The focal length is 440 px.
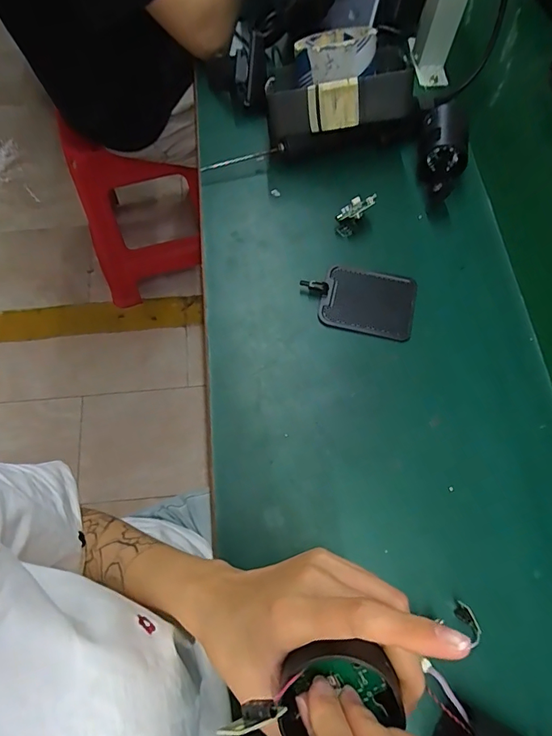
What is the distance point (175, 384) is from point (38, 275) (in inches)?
24.26

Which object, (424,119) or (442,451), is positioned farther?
(424,119)

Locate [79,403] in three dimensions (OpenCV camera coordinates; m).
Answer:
(-0.558, 0.108, 1.225)

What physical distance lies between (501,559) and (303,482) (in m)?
0.186

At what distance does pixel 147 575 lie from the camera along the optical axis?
0.935 ft

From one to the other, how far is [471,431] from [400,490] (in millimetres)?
95

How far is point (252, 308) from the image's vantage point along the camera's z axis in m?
0.476

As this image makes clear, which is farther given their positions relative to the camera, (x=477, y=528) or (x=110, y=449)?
(x=110, y=449)

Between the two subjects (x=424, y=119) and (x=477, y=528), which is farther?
(x=424, y=119)

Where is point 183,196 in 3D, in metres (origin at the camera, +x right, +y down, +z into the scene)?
(-0.318, -0.576, 1.532)

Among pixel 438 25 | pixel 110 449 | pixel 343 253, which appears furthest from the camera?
pixel 110 449

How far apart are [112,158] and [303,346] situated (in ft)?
2.434

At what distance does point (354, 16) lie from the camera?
0.595 m

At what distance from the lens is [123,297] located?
1356mm

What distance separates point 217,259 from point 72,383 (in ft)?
3.056

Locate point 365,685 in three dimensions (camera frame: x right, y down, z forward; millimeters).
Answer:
(41, 145, 191)

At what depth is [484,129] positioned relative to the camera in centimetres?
73.6

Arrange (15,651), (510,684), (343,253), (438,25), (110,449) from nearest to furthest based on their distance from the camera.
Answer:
(15,651)
(510,684)
(343,253)
(438,25)
(110,449)

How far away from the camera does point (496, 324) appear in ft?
1.588

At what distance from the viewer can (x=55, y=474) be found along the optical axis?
0.352 meters

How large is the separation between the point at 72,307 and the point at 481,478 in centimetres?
126.7

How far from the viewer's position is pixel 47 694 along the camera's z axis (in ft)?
0.570

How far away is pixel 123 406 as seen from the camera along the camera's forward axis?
1.228 metres
